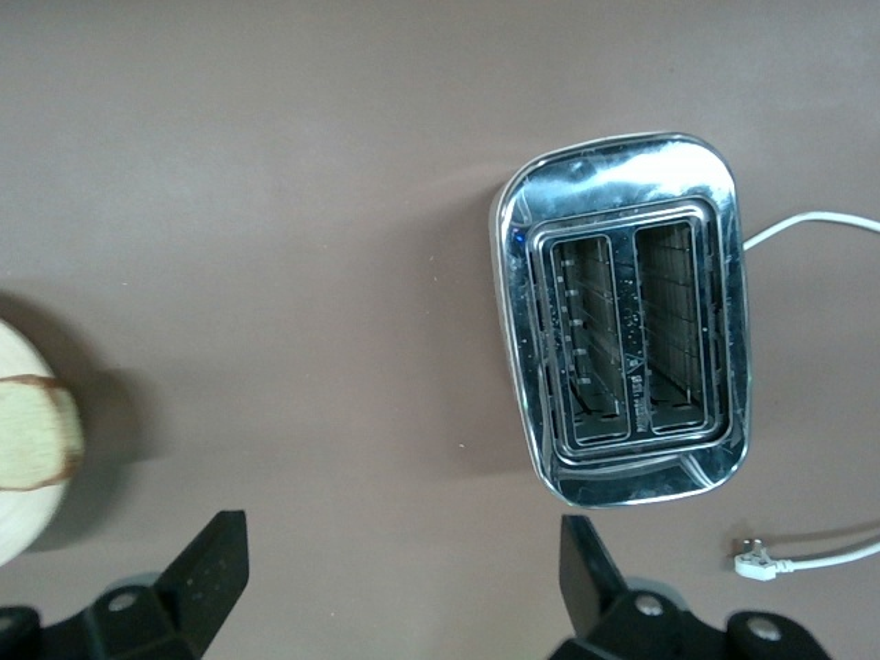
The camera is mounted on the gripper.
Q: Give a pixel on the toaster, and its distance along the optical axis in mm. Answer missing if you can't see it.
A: (627,359), 355 millimeters
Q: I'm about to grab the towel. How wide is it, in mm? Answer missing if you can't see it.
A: missing
